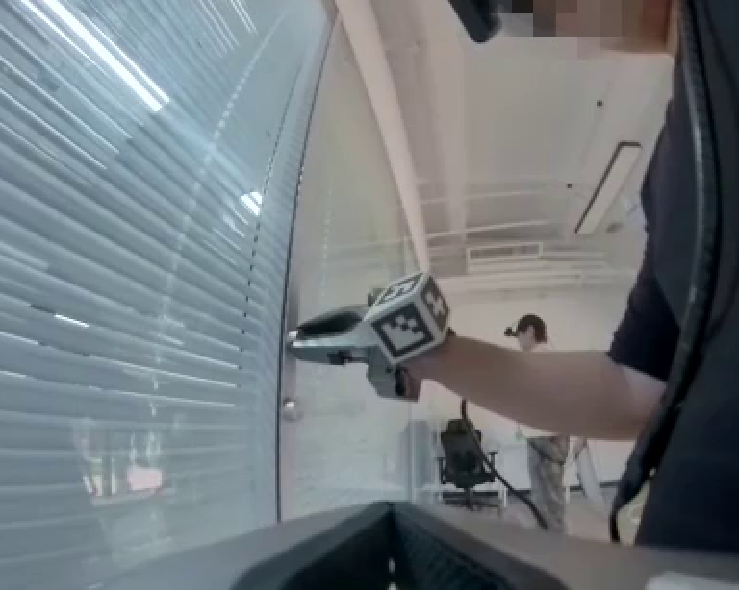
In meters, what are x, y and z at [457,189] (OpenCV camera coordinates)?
(0.906, -1.135, 3.021)

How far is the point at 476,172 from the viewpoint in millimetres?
2841

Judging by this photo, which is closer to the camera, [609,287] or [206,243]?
[206,243]

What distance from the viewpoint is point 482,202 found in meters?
3.188

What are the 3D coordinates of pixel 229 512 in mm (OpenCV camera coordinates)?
(-156, 229, 241)

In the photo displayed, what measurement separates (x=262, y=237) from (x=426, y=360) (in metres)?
0.275

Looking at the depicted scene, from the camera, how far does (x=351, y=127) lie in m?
0.893

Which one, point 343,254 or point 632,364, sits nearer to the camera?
point 632,364

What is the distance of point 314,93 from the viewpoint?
2.043 feet

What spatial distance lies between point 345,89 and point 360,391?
0.919m

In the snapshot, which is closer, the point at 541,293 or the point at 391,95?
the point at 391,95

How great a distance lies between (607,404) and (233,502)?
1.441ft

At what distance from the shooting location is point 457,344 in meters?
0.322

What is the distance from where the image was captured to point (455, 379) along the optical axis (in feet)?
1.045

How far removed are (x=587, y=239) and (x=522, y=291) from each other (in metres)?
1.078

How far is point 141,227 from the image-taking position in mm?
230

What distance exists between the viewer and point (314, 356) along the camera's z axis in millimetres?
360

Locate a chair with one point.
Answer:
(462,450)

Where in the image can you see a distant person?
(530,335)
